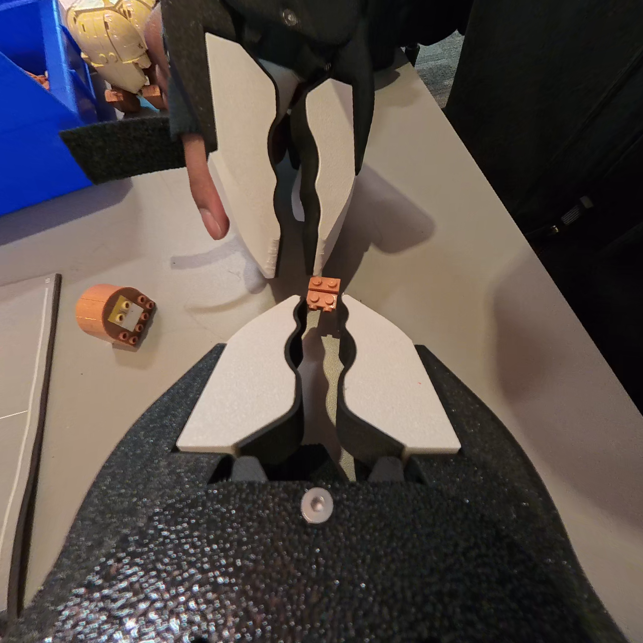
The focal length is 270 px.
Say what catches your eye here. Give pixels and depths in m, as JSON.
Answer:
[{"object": "bench", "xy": [435, 278], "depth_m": 0.178}]

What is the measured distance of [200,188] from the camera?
0.126 m

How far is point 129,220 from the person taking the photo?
0.684 ft

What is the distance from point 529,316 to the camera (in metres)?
0.164

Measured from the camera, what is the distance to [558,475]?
0.435 ft

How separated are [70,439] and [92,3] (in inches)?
12.29

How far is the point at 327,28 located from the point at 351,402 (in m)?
0.157

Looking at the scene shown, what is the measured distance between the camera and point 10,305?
18.1 centimetres

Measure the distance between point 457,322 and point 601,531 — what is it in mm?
113

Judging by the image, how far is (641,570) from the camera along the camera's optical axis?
118mm

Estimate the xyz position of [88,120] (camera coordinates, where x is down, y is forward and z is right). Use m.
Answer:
(-0.149, 0.199, -0.172)

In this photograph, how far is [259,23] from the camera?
0.353 feet

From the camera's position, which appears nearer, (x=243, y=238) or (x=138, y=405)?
(x=243, y=238)

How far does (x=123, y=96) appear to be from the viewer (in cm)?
23.9

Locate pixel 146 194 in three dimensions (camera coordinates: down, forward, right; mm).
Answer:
(-103, 218, -142)

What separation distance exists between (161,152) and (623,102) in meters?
0.235

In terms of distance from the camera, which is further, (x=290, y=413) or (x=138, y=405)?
(x=138, y=405)
